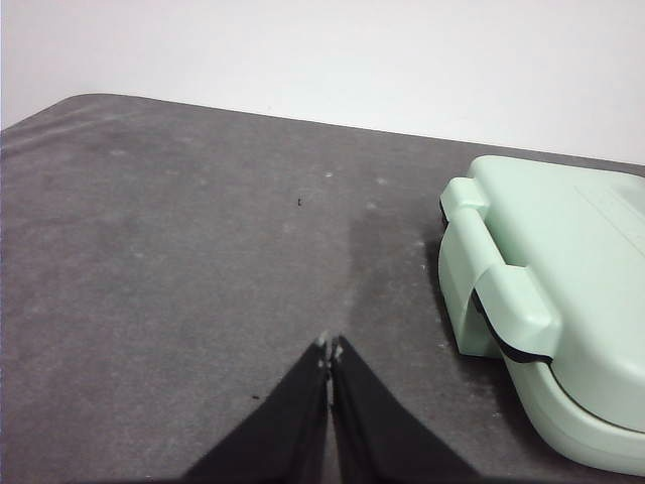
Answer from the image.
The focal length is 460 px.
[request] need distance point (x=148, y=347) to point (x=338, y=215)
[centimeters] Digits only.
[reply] 23.0
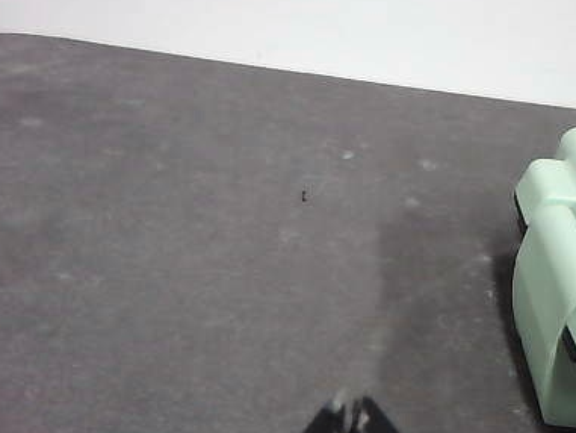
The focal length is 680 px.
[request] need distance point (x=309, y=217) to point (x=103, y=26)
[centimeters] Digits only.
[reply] 37.4
